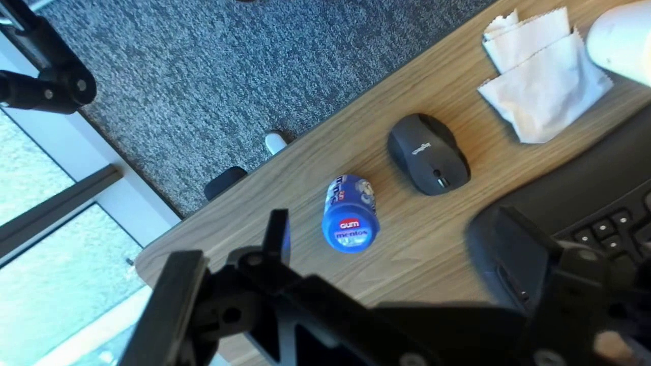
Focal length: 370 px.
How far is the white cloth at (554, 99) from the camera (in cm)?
40.4
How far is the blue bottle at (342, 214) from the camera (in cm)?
37.0
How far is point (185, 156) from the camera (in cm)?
127.5
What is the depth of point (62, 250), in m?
1.317
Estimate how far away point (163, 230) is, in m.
1.380
